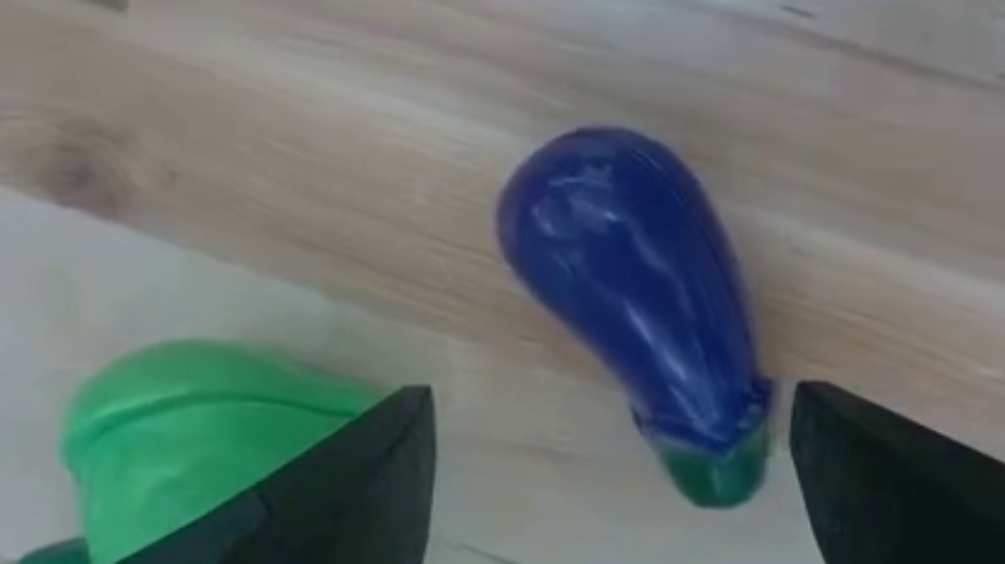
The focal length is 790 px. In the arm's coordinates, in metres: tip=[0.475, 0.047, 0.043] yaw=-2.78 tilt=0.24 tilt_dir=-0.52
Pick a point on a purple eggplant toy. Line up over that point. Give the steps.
Purple eggplant toy: pixel (616, 249)
Where the gripper would land: (625, 363)
Error right in the image ≈ -0.001 m
Error up in the image ≈ 0.019 m
Image right, in the arm's axes = (cos(yaw), sin(yaw)) = (cos(-2.78), sin(-2.78)) = (-0.935, -0.354)
Image up, in the arm's axes = (-sin(yaw), cos(yaw)) = (0.354, -0.935)
Move = error right * image right + error up * image up = -0.001 * (-0.935, -0.354) + 0.019 * (0.354, -0.935) = (0.008, -0.017) m
Goal = tip + move = (0.475, 0.047) + (0.008, -0.017) = (0.483, 0.030) m
Length of the move = sqrt(0.008^2 + (-0.017)^2) = 0.019 m
Lined up before moving (within 0.02 m)? 0.019 < 0.02, so yes
